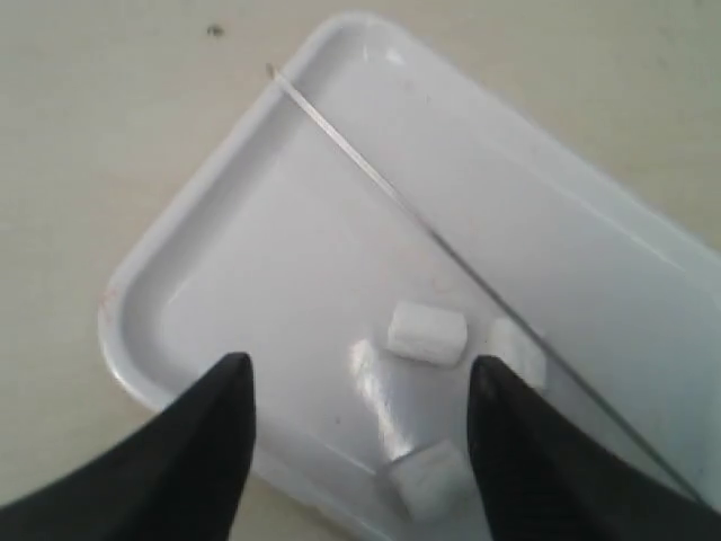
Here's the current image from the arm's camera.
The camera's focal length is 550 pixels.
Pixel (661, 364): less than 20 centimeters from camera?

No

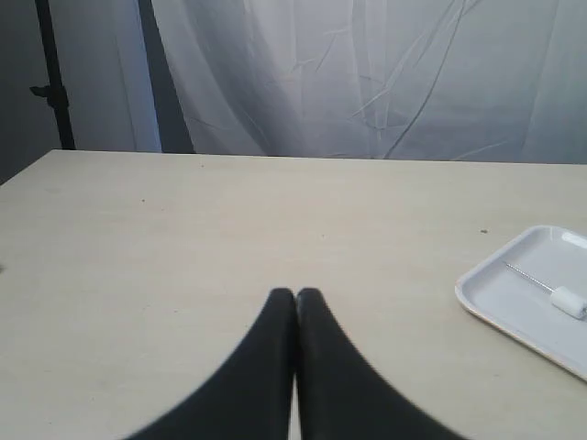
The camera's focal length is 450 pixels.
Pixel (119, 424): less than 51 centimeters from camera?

Yes

